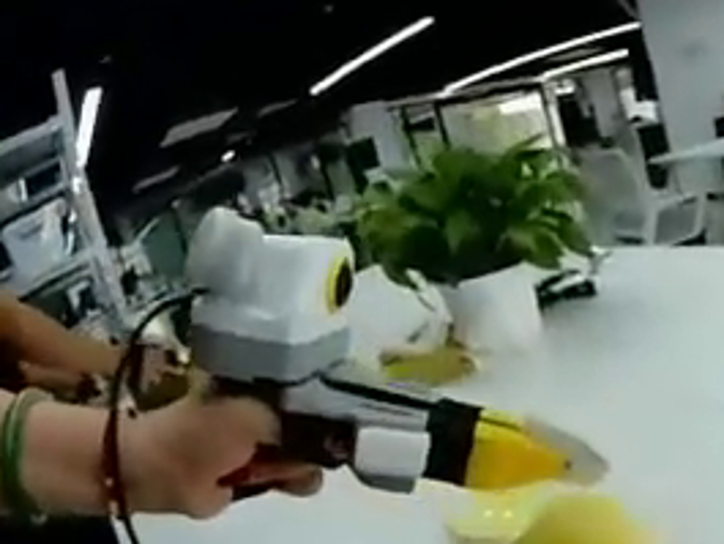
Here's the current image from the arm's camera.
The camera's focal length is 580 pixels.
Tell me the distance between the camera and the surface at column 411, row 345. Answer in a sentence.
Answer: It's about 85.4 cm away.
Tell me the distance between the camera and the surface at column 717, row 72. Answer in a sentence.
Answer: It's about 447.2 cm away.
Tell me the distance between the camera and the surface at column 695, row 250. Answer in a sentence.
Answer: It's about 107.7 cm away.
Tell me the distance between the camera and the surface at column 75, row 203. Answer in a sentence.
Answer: It's about 221.4 cm away.
